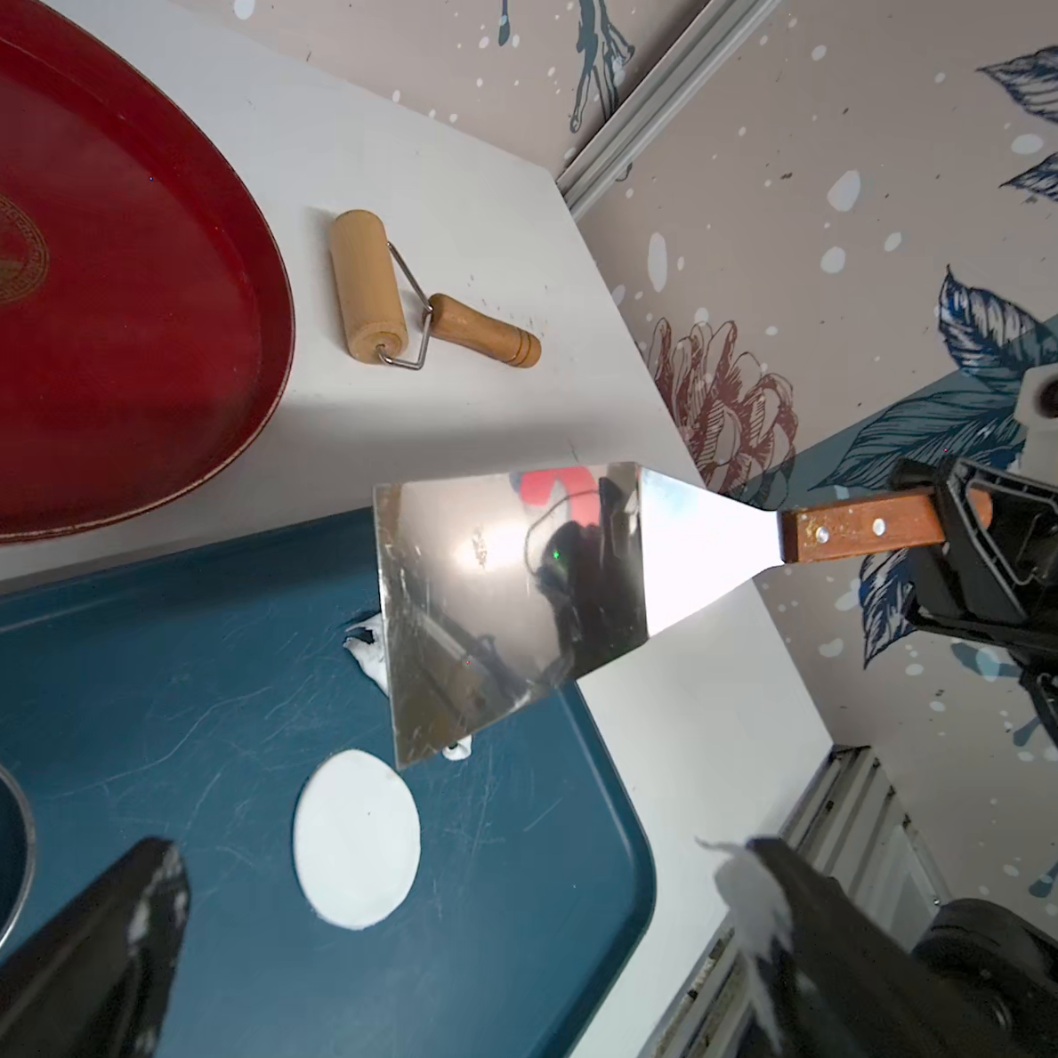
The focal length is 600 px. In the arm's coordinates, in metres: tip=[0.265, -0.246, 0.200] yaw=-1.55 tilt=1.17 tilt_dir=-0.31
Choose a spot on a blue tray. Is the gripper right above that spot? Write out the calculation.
Blue tray: at (160, 687)
Spot straight below the gripper: (159, 910)
Gap right in the picture ≈ -0.019 m
Gap up in the picture ≈ 0.073 m
Picture right, in the arm's axes = (cos(yaw), sin(yaw)) = (cos(-1.55), sin(-1.55)) = (0.021, -1.000)
Picture up, in the arm's axes = (-sin(yaw), cos(yaw)) = (1.000, 0.021)
Move = gap right × picture right + gap up × picture up = -0.019 × (0.021, -1.000) + 0.073 × (1.000, 0.021) = (0.073, 0.021) m
Target = tip + move = (0.265, -0.246) + (0.073, 0.021) = (0.338, -0.225) m
Distance to move = √(0.073² + 0.021²) = 0.076 m
Lined up (within 0.02 m)? 0.076 ≥ 0.02, so no
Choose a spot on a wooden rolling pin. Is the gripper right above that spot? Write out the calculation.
Wooden rolling pin: at (367, 291)
Spot straight below the gripper: (159, 910)
Gap right in the picture ≈ 0.034 m
Gap up in the picture ≈ 0.320 m
Picture right, in the arm's axes = (cos(yaw), sin(yaw)) = (cos(-1.55), sin(-1.55)) = (0.021, -1.000)
Picture up, in the arm's axes = (-sin(yaw), cos(yaw)) = (1.000, 0.021)
Move = gap right × picture right + gap up × picture up = 0.034 × (0.021, -1.000) + 0.320 × (1.000, 0.021) = (0.321, -0.027) m
Target = tip + move = (0.265, -0.246) + (0.321, -0.027) = (0.586, -0.273) m
Distance to move = √(0.321² + (-0.027)²) = 0.322 m
Lined up (within 0.02 m)? 0.322 ≥ 0.02, so no
